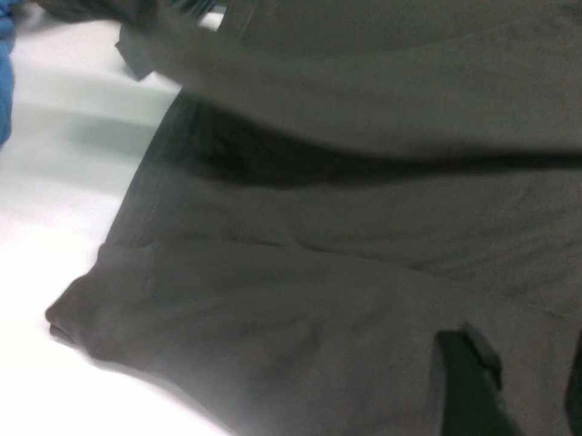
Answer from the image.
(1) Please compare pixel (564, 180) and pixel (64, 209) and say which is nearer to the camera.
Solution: pixel (564, 180)
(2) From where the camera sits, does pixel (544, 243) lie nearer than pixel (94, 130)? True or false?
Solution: true
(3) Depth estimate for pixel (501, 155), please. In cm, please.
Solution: 41.6 centimetres
